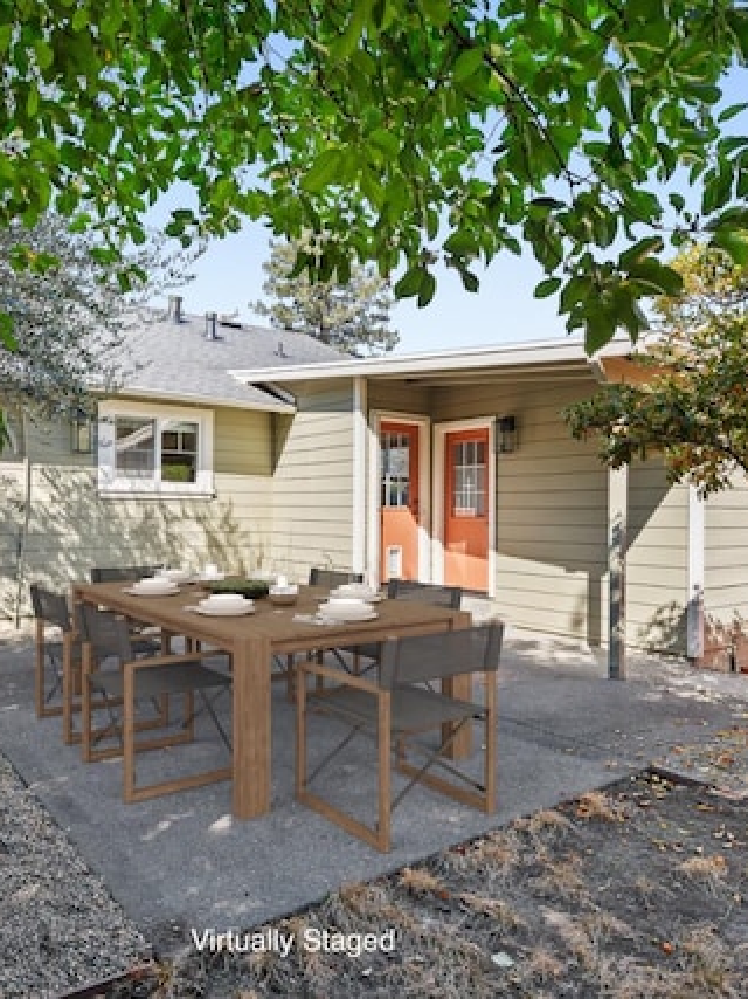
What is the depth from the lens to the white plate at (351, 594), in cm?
452.7
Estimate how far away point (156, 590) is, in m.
4.66
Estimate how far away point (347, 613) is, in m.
3.72
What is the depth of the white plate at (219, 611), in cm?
385.4
